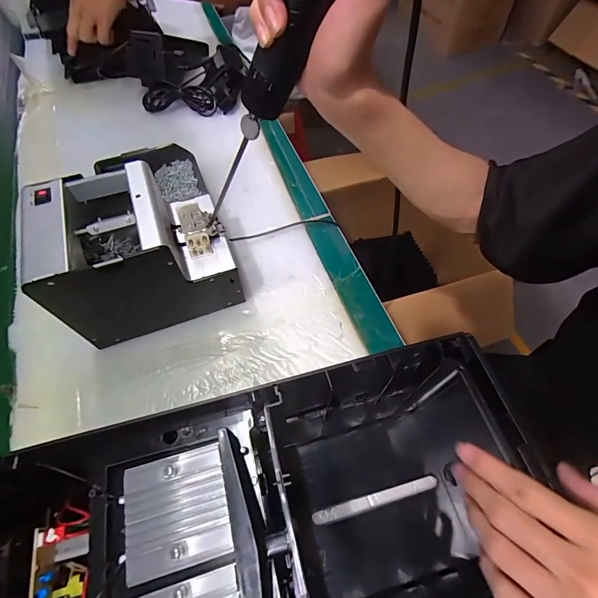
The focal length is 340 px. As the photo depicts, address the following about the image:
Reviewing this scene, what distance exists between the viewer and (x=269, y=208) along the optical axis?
20.61 inches

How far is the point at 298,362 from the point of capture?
396 mm

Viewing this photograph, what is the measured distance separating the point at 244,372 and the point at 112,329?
15.6 cm

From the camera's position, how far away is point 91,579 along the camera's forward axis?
228 millimetres

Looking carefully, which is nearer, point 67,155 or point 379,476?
point 379,476

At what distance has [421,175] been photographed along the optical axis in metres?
0.310

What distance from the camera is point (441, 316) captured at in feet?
2.483

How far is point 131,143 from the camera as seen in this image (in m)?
0.606

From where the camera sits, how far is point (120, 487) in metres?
0.251

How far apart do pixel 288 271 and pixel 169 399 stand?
212mm

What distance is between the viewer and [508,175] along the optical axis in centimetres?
31.8

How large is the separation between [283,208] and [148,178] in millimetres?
219

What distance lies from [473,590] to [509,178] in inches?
14.28

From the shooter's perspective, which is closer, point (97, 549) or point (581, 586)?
point (581, 586)

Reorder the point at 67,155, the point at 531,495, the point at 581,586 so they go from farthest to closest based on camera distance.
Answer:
the point at 67,155 → the point at 531,495 → the point at 581,586

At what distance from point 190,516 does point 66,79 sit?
2.675 feet

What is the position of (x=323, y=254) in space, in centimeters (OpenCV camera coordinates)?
(3.4, -6.1, 47.7)

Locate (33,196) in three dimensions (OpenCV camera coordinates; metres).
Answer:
(-0.257, -0.099, 0.330)

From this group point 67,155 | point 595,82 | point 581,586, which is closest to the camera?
point 581,586

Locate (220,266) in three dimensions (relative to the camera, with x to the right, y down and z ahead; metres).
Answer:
(-0.086, -0.036, 0.377)

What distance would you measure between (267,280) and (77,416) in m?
0.261

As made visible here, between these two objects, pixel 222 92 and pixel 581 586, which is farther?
pixel 222 92

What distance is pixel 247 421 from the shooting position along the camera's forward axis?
0.274 m
